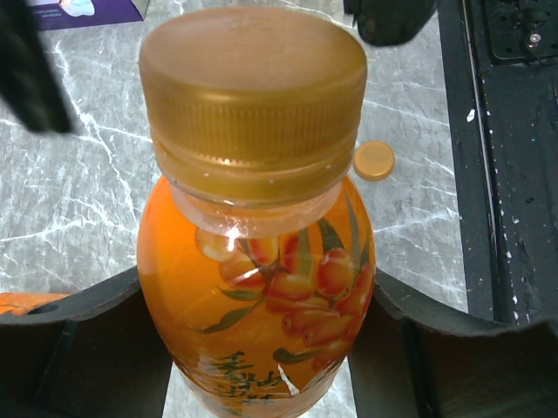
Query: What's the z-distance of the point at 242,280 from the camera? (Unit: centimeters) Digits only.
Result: 6.7
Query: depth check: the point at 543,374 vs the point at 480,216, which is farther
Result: point at 480,216
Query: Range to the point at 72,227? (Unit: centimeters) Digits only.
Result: 39.2
